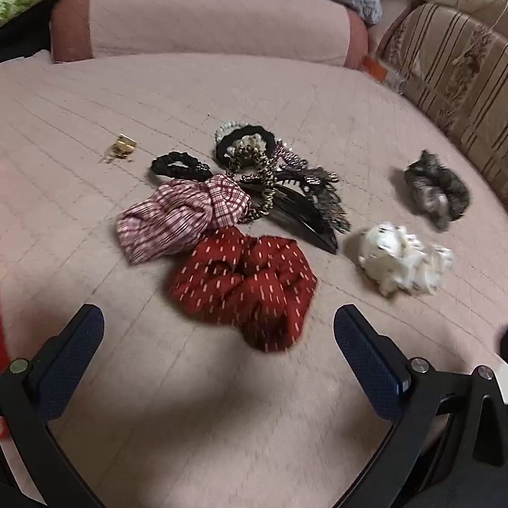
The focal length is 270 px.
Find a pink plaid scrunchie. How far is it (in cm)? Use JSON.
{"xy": [177, 220], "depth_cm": 16.1}
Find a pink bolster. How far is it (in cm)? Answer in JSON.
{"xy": [200, 20], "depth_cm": 44.2}
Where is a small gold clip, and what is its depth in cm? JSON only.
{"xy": [122, 147], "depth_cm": 24.4}
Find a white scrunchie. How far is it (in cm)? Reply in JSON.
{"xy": [400, 261], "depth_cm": 16.6}
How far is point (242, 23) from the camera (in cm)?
46.4
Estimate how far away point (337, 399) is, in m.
0.14
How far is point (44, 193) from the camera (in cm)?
20.7
